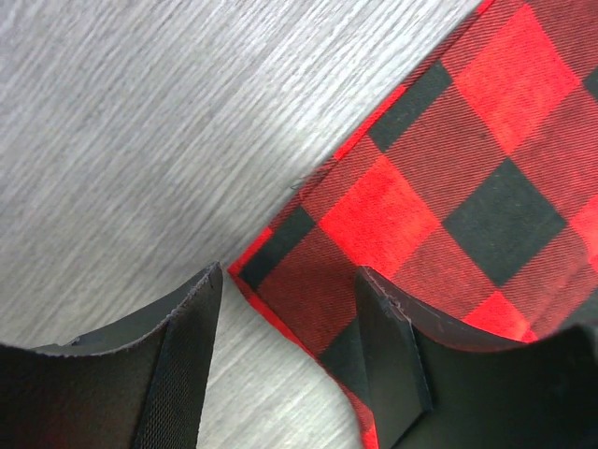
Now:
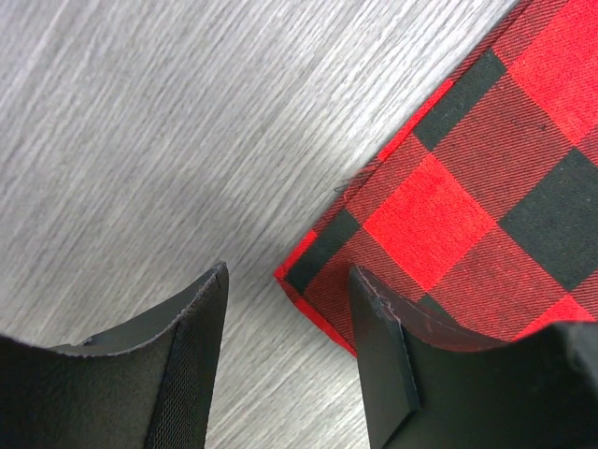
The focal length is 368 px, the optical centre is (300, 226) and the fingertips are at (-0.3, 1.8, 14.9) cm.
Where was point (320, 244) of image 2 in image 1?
[276, 241]
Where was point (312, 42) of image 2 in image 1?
[265, 31]
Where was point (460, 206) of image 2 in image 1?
[409, 206]
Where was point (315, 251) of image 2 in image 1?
[270, 248]
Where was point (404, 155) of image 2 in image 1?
[358, 156]
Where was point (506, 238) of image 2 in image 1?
[448, 238]
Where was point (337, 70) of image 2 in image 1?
[289, 62]
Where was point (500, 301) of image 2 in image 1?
[440, 297]
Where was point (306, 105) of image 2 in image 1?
[256, 94]
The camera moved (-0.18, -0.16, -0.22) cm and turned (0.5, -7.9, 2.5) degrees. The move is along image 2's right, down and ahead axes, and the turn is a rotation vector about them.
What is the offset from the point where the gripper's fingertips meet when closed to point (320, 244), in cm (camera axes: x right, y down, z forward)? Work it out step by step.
Match in image 1: (276, 241)
Lens distortion: small
Without the rotation = (276, 241) rotated by (-0.5, 7.9, -2.5) degrees = (328, 244)
Disparity in x = 328 − 320 = 8 px, too small to triangulate
Estimated depth ≈ 15.4 cm
Right of the camera = (x − centre x) × depth / focal length = (320 − 300) × 15.4 / 368 = 0.8 cm
Down from the camera = (y − centre y) × depth / focal length = (244 − 226) × 15.4 / 368 = 0.8 cm
Offset = (right, down, depth) − fingertips = (0.8, 0.8, 15.4) − (-0.3, 1.8, 14.9) = (1.1, -1.0, 0.5) cm
Between the fingers? maybe
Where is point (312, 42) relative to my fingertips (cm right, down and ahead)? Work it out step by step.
Match in image 1: (265, 31)
Lens distortion: small
Without the rotation = (265, 31) rotated by (-0.5, 7.9, -2.5) degrees = (308, 37)
Disparity in y = 37 − 42 = -5 px, too small to triangulate
Estimated depth ≈ 14.1 cm
Right of the camera = (x − centre x) × depth / focal length = (312 − 300) × 14.1 / 368 = 0.5 cm
Down from the camera = (y − centre y) × depth / focal length = (42 − 226) × 14.1 / 368 = -7.0 cm
Offset = (right, down, depth) − fingertips = (0.5, -7.0, 14.1) − (-0.3, 1.8, 14.9) = (0.8, -8.8, -0.8) cm
Between the fingers? no
